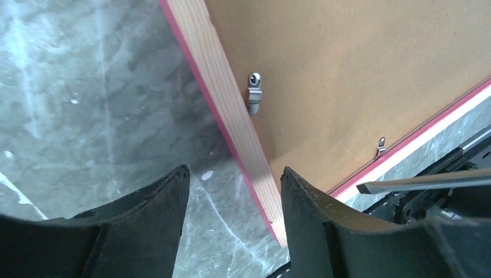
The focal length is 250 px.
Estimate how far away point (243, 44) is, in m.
0.126
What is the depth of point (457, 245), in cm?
3.2
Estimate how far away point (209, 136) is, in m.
0.151
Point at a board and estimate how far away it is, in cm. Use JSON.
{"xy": [369, 65], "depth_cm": 17.0}
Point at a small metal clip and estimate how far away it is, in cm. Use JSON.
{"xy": [255, 77], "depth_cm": 13.6}
